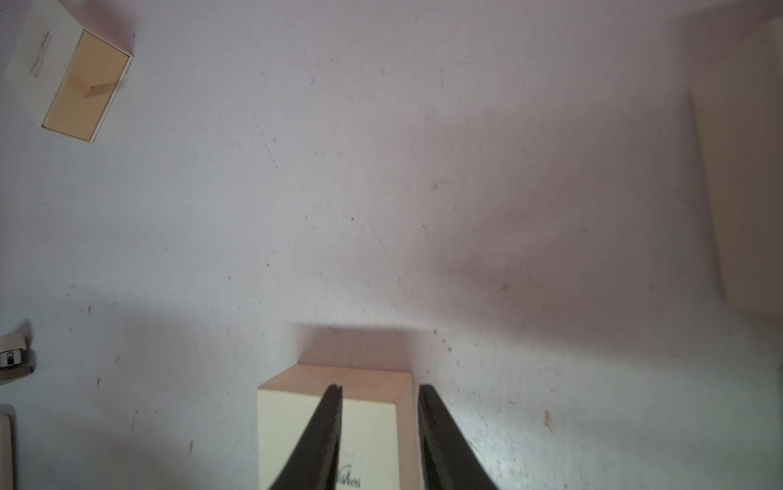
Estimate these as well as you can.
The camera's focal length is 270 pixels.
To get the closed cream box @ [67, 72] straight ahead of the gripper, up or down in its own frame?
up
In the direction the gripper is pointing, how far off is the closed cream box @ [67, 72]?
around 8.0 in
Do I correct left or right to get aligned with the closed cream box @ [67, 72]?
left
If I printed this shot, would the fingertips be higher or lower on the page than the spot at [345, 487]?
higher
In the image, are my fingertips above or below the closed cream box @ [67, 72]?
below
